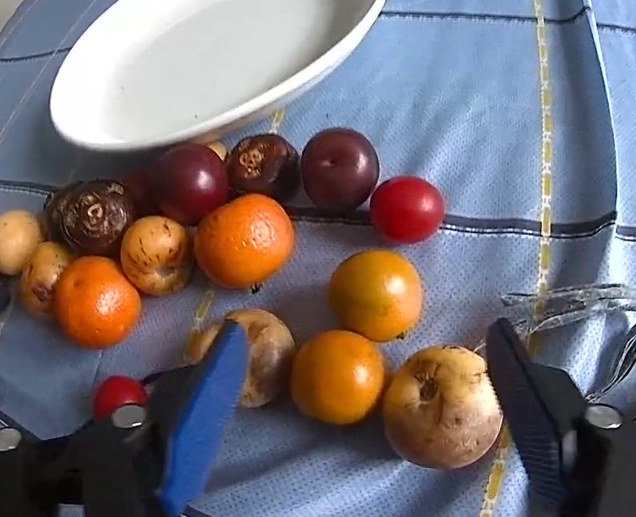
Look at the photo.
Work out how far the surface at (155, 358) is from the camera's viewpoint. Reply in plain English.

The picture puts the surface at (155, 358) at a depth of 22.0 cm.

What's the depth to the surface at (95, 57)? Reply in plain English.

The surface at (95, 57) is at a depth of 31.5 cm.

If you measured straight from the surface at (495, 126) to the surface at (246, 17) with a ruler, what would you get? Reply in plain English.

The surface at (246, 17) lies at a distance from the surface at (495, 126) of about 20.6 cm.

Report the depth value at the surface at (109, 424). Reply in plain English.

The distance between the lens and the surface at (109, 424) is 8.0 cm.

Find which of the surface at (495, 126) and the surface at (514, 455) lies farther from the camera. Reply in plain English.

Comparing the surface at (495, 126) with the surface at (514, 455), the object at greater depth is the surface at (495, 126).

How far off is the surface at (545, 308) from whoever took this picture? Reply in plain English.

The z-distance from the camera to the surface at (545, 308) is 16.6 cm.

